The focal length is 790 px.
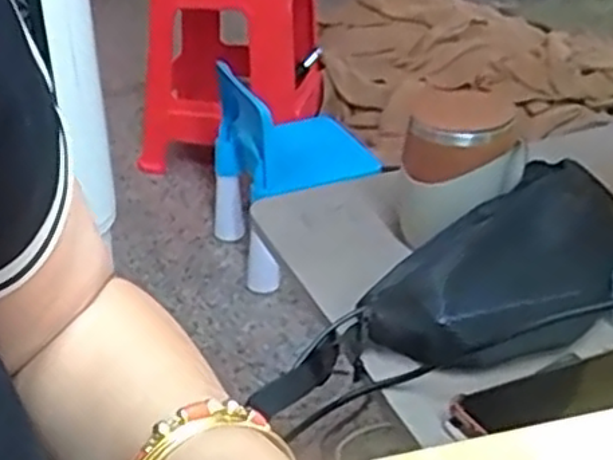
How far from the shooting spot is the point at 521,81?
1882mm

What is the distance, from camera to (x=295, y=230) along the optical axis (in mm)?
849

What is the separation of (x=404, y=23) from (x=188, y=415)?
6.487 ft

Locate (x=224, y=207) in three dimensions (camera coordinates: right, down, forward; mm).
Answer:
(-181, -49, 1749)

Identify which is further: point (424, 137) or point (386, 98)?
point (386, 98)

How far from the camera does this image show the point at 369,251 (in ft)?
2.733

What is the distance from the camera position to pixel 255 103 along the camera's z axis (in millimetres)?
1430

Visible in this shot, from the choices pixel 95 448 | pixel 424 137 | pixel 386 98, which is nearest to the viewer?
pixel 95 448

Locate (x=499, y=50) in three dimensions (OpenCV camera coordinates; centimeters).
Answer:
(39.4, -38.0, 192.0)

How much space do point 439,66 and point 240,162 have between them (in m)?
0.651

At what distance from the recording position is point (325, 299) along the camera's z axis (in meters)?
0.792

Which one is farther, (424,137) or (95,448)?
(424,137)

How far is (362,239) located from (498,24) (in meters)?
1.374

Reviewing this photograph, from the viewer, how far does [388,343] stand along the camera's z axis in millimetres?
694

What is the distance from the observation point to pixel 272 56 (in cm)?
181.5

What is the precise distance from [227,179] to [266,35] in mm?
339

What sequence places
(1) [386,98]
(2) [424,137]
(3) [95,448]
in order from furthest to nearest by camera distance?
(1) [386,98] → (2) [424,137] → (3) [95,448]

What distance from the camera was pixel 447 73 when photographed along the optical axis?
2.005m

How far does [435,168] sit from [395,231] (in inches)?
3.91

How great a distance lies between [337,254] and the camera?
0.823 meters

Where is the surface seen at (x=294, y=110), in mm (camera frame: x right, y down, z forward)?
(-37, -258, 1817)

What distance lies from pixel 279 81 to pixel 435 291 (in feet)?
3.998
